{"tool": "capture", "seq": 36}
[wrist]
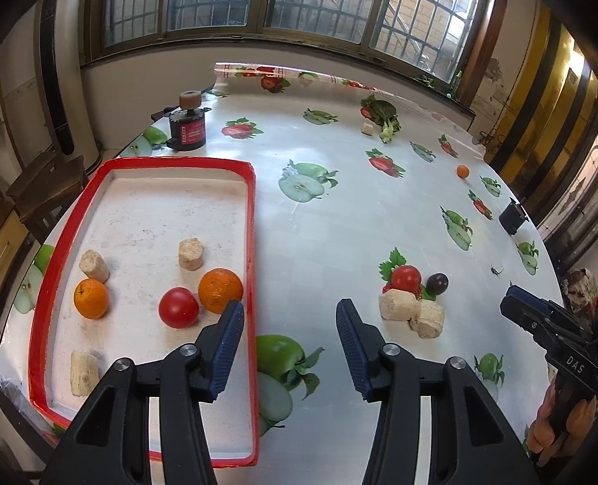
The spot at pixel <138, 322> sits 157mm from the camera.
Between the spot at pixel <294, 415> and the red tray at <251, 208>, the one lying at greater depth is the red tray at <251, 208>.
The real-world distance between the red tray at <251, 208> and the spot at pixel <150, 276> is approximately 119mm.
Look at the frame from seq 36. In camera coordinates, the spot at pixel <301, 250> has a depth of 244mm.
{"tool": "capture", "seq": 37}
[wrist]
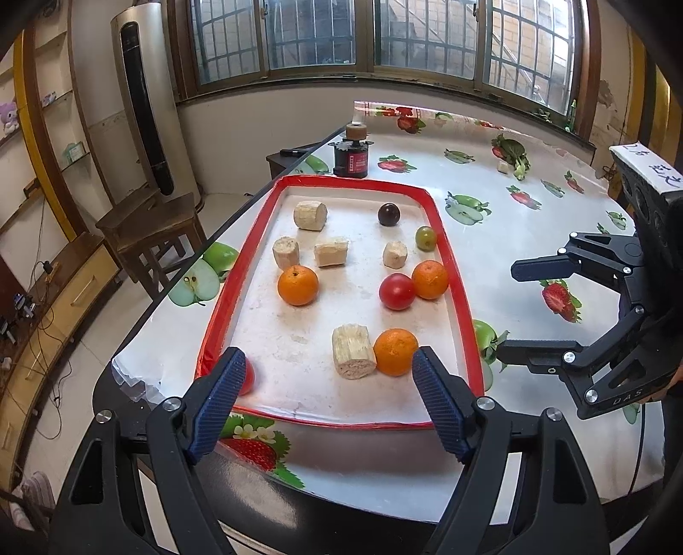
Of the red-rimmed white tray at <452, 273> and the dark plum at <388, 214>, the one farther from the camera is the dark plum.
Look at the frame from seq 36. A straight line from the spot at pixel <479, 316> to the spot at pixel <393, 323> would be 152mm long.
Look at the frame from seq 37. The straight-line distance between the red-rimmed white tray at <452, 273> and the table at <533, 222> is 265mm.
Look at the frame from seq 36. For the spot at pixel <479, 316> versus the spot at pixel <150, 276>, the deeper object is the spot at pixel <479, 316>.
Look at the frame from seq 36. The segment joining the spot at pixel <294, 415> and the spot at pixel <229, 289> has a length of 113mm.
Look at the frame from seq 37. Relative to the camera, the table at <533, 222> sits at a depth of 337mm.
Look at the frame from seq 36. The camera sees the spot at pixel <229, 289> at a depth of 169mm.
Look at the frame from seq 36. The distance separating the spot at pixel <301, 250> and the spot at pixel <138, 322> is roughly 174mm.
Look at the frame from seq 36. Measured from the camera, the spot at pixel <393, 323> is 211mm away.
